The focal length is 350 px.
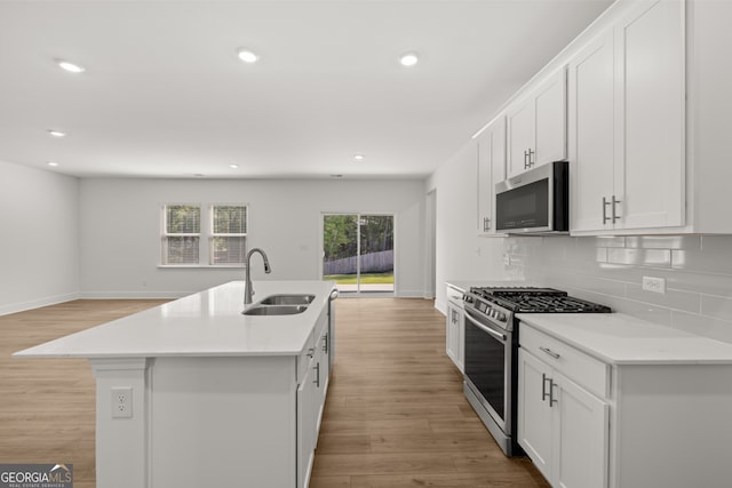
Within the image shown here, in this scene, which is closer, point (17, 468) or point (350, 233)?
point (17, 468)

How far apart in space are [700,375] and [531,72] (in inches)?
93.8

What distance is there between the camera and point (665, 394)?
54.1 inches

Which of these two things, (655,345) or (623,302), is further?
(623,302)

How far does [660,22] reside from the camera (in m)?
1.47

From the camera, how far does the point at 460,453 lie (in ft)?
7.23

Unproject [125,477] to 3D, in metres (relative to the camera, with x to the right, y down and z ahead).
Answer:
(-0.99, 0.96, 1.46)

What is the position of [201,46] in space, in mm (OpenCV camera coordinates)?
(-1140, -1375, 2463)

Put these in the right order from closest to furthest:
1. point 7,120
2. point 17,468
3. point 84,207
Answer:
point 17,468 → point 7,120 → point 84,207

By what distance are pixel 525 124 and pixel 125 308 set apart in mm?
7344

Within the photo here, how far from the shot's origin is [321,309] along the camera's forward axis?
7.52ft

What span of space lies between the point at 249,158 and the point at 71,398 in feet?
13.1

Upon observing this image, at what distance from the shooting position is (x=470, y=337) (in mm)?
2748

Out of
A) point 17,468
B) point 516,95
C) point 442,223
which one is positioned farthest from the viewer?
point 442,223

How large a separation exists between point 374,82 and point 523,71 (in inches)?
47.0

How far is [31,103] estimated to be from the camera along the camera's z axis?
3.51 meters

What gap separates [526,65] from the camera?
272 centimetres

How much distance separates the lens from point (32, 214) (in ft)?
21.6

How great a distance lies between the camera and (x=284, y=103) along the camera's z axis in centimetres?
348

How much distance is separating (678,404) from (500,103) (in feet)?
9.50

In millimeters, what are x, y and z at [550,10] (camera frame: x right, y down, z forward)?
(1079, -1363, 2070)

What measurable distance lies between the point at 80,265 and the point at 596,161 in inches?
373

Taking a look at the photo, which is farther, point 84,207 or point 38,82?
point 84,207
